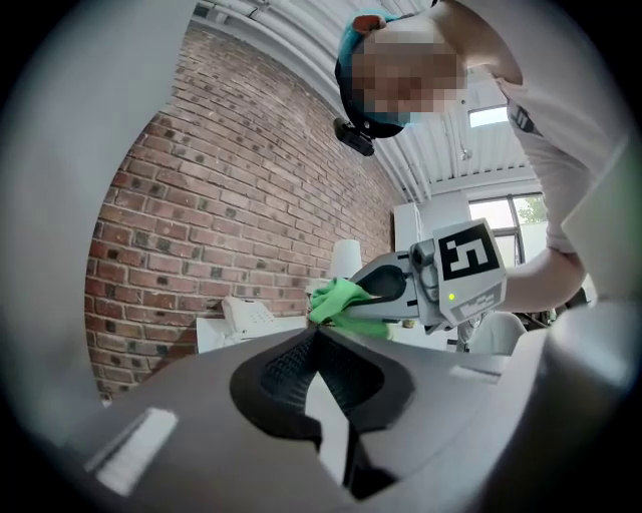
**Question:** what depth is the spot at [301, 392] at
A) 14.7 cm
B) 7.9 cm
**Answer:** B) 7.9 cm

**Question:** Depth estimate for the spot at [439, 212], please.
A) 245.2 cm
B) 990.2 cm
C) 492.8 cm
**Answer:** A) 245.2 cm

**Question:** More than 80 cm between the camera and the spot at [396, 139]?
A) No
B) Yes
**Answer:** B) Yes

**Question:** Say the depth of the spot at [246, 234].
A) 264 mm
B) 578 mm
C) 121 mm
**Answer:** B) 578 mm

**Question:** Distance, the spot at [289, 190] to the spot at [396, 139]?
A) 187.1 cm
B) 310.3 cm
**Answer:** A) 187.1 cm

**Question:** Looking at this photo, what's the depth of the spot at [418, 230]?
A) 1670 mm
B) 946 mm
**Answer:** A) 1670 mm

